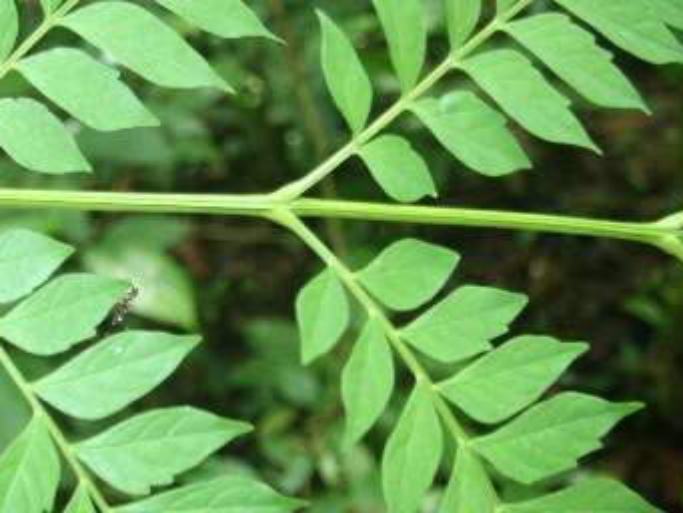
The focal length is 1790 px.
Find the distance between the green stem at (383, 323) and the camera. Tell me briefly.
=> 37 centimetres.
